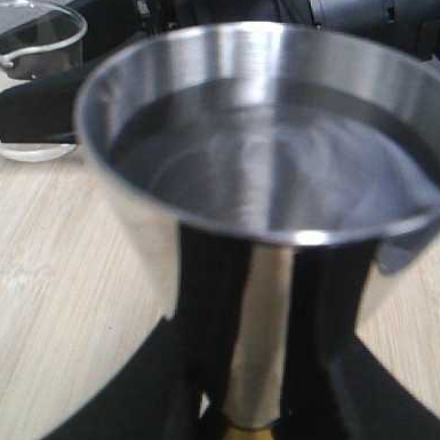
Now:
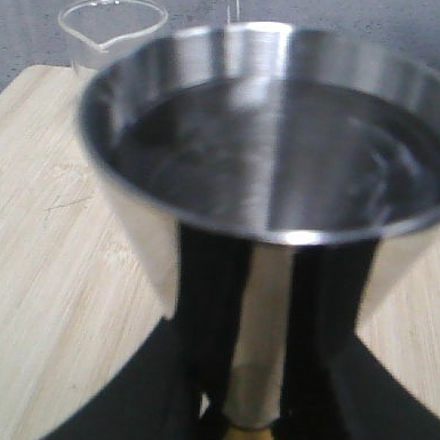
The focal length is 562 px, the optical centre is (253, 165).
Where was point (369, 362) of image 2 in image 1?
on the gripper
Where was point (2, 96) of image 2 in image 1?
out of view
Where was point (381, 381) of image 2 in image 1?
on the gripper
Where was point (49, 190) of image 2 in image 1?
out of view
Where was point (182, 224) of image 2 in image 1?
on the gripper
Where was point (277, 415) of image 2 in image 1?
on the gripper
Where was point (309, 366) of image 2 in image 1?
on the gripper
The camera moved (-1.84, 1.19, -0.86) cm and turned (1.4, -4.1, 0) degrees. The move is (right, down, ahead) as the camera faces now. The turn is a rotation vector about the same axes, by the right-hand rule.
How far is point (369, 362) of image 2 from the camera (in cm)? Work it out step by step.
In image 1: it moves with the camera, so can't triangulate
Estimated depth ~ 7.8 cm
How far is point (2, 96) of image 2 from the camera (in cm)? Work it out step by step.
In image 1: out of view, so can't triangulate
Estimated depth ~ 32.0 cm
